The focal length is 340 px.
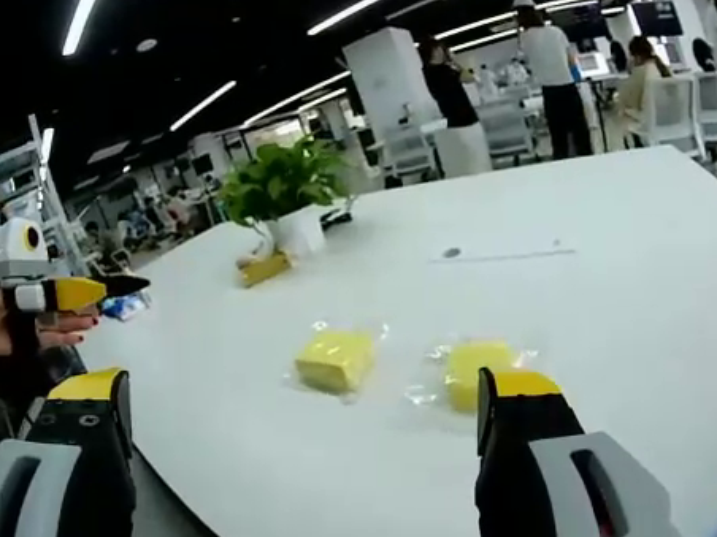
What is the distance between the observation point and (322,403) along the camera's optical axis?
39.3cm

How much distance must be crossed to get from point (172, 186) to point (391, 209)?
17.250ft

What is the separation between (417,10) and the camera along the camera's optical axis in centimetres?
454.6

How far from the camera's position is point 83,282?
223 millimetres

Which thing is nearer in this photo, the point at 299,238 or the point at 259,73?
the point at 299,238

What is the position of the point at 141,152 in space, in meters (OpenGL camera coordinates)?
(-3.717, 1.956, -4.654)

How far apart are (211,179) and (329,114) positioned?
2313 mm

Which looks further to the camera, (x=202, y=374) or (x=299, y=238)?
(x=299, y=238)

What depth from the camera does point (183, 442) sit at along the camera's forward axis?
0.36 metres

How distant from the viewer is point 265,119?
16.414ft

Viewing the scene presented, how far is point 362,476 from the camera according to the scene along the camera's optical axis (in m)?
0.28

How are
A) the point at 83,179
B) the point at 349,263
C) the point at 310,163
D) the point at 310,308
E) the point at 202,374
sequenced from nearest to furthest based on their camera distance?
the point at 202,374 < the point at 310,308 < the point at 349,263 < the point at 310,163 < the point at 83,179

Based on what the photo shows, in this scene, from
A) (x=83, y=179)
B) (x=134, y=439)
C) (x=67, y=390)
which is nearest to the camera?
(x=67, y=390)

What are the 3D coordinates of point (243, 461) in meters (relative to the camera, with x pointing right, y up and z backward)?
(-0.121, -0.229, -0.325)

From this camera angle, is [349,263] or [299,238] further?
[299,238]

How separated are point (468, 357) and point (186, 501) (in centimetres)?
34.8

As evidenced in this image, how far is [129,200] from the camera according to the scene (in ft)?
15.53

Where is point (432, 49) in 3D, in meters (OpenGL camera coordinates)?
(0.665, 1.710, -2.228)

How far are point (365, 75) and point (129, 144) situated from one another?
4270 mm

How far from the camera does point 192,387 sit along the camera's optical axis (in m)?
0.48

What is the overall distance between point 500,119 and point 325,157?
2758 millimetres

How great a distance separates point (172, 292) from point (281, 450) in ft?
2.87

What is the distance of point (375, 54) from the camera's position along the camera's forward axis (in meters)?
4.76
